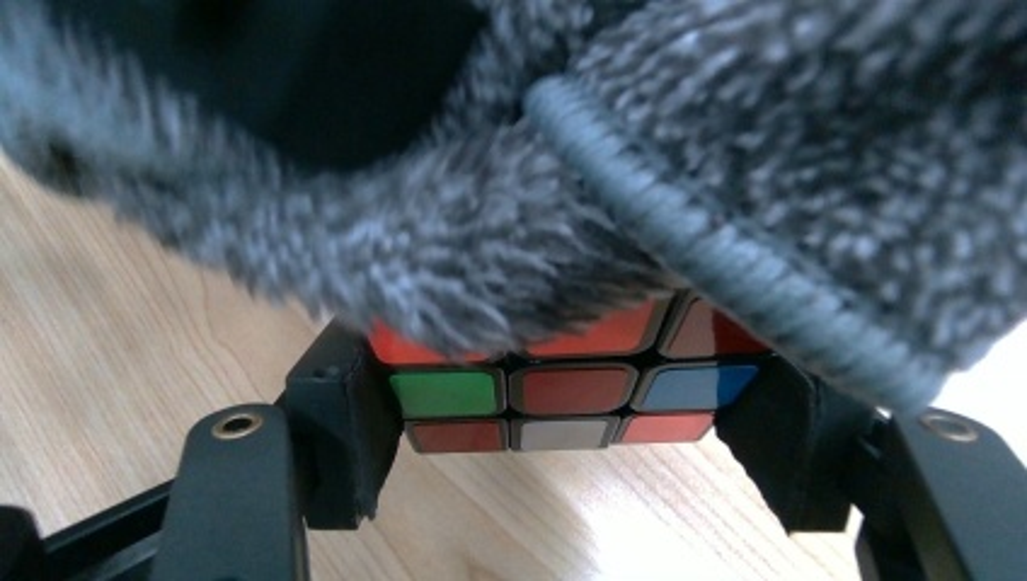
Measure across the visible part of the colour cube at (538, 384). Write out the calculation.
Actual span ≈ 5.9 cm
Opposite edges: (397, 401), (768, 357)
Apparent span = √((768 − 397)² + (401 − 357)²) = 374 px
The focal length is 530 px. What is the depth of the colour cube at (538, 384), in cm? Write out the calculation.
Depth = focal length × actual span ÷ apparent span = 530 × 5.9 ÷ 374 = 8.4 cm
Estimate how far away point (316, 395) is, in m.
0.069
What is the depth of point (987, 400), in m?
0.185
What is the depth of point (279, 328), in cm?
16.2
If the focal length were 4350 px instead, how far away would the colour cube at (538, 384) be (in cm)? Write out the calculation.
Depth = focal length × actual span ÷ apparent span = 4350 × 5.9 ÷ 374 = 68.6 cm
